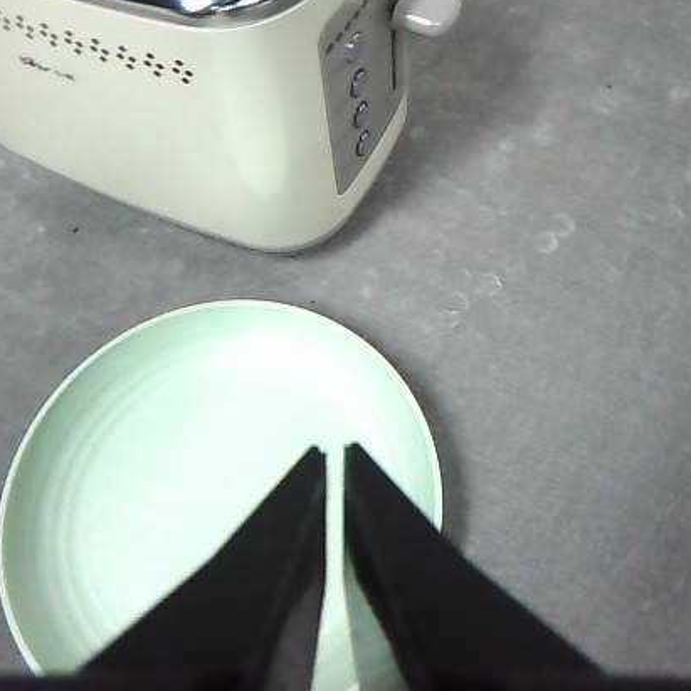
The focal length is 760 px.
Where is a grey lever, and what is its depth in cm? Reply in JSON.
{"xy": [427, 9], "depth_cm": 35.1}
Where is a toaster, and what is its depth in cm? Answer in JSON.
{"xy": [210, 76], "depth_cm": 30.7}
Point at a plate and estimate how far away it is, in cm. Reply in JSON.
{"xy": [167, 437], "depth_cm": 38.2}
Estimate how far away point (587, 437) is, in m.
0.368
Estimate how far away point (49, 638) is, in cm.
32.8
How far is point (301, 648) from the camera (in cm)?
9.3
